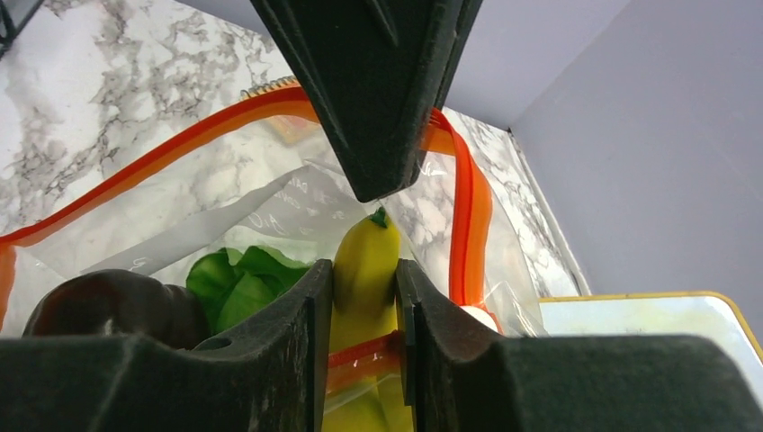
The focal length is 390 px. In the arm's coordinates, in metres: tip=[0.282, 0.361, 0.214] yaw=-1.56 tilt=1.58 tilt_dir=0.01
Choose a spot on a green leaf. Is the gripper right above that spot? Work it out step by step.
Green leaf: at (250, 297)
Spot straight below the gripper: (366, 266)
Gap right in the image ~ -0.031 m
Gap up in the image ~ 0.003 m
Image right, in the arm's axes = (cos(yaw), sin(yaw)) = (cos(-1.56), sin(-1.56)) = (0.011, -1.000)
Image up, in the arm's axes = (-sin(yaw), cos(yaw)) = (1.000, 0.011)
Move = gap right * image right + gap up * image up = -0.031 * (0.011, -1.000) + 0.003 * (1.000, 0.011) = (0.003, 0.031) m
New position = tip + move = (0.282, 0.361) + (0.003, 0.031) = (0.285, 0.392) m
Distance to move = sqrt(0.003**2 + 0.031**2) = 0.031 m
Lined up (within 0.02 m)? 0.031 >= 0.02, so no
